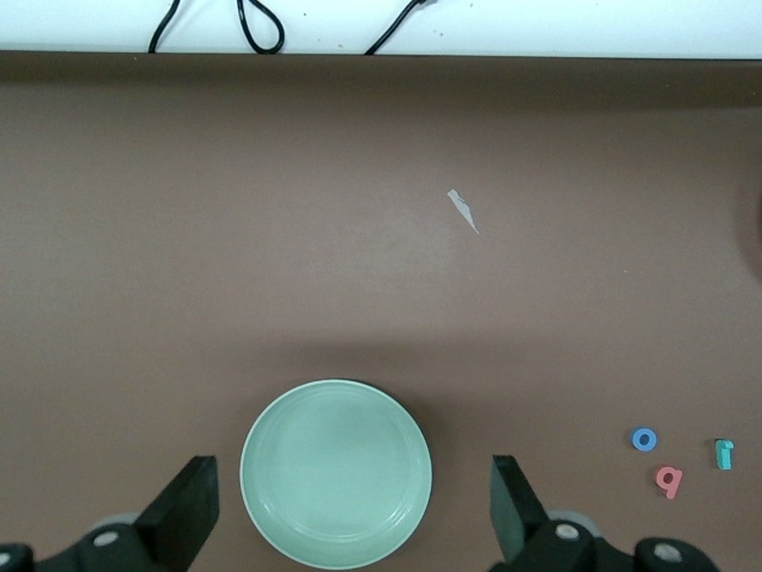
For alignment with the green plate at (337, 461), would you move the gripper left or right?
For the green plate at (337, 461), it's left.
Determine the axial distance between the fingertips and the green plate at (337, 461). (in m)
Estimated 0.318m.
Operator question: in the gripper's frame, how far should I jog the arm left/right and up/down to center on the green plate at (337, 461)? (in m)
You'd move 0.041m left and 0.149m down.
